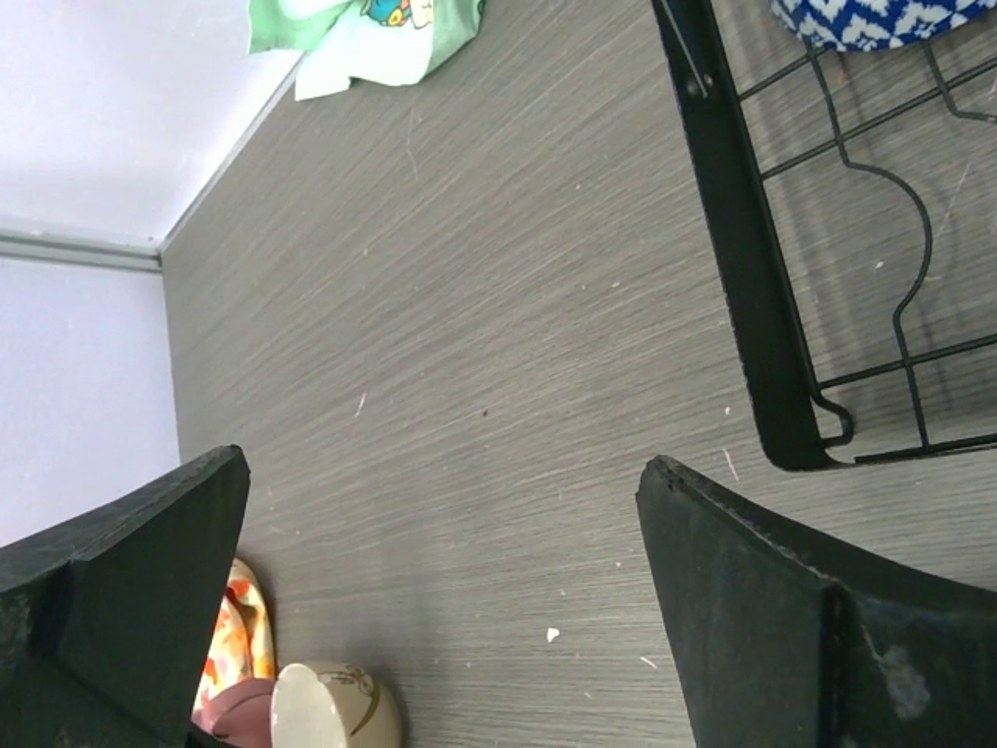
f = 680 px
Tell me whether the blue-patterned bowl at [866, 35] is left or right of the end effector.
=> right
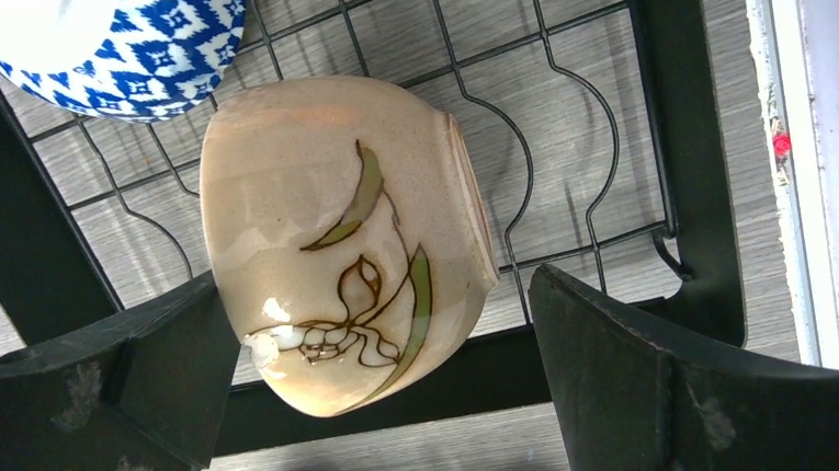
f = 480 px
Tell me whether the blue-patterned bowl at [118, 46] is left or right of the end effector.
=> left
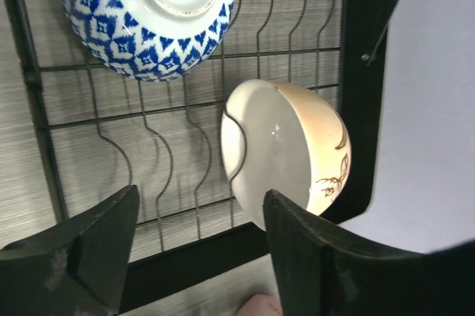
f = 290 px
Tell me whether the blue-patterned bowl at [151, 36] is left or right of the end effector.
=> left
